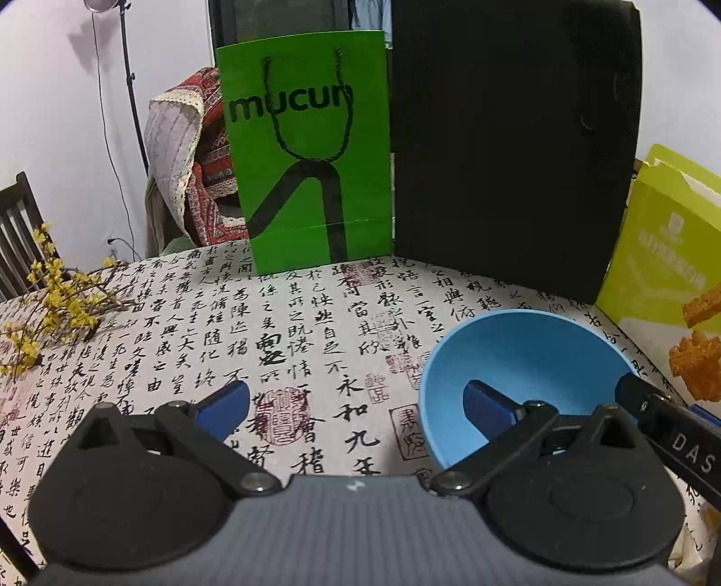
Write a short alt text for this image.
Gripper above a calligraphy-print tablecloth
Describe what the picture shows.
A black robot gripper reaches over a table covered in a cloth printed with Chinese characters, with a blue bowl, a green bag, a tall black object and a yellow-green box on it.
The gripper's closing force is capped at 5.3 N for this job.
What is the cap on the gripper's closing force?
5.3 N
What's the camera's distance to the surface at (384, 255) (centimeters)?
around 42.8 centimetres
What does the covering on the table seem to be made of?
Printed fabric
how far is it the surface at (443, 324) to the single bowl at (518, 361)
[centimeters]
around 9.9 centimetres
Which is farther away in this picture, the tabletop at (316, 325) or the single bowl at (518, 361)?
the tabletop
